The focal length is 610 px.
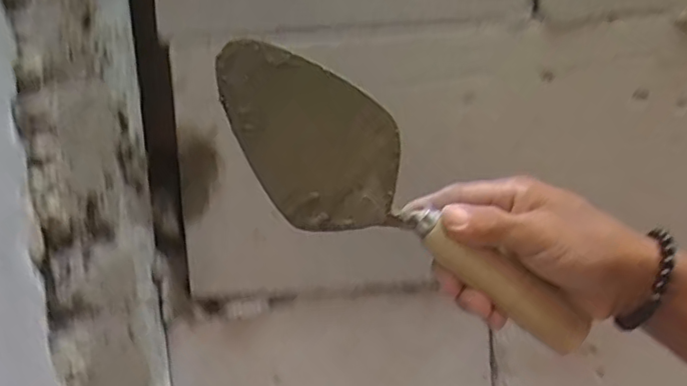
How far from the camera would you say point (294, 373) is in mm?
494

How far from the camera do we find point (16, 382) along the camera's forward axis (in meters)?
0.31

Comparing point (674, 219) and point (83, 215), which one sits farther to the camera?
point (674, 219)

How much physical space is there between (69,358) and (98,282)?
0.05 metres

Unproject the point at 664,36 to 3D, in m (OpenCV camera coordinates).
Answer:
(0.243, -0.119, 0.462)

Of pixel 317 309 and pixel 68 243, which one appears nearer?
pixel 68 243

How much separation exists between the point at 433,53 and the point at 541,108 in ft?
0.33

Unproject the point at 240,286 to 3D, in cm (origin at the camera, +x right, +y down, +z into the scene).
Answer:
(-8.2, 7.5, 48.8)

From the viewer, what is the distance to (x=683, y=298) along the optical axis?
338mm

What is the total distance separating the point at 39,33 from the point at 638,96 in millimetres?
419

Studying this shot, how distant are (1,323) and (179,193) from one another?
18.9 centimetres

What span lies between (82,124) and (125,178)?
67mm

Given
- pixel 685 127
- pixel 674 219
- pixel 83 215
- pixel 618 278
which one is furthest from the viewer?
pixel 674 219

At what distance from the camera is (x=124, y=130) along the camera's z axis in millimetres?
441

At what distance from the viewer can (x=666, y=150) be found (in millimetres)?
483

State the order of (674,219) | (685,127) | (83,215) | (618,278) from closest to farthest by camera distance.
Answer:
(618,278) → (83,215) → (685,127) → (674,219)

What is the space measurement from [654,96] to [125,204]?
406 millimetres

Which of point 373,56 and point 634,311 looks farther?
point 373,56

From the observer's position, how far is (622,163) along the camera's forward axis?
0.50m

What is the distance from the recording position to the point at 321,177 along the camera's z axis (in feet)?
1.18

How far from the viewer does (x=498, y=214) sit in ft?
1.17

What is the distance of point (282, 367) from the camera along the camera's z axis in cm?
49.4

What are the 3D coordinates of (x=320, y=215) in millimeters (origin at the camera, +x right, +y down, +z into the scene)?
(-13, 13, 363)
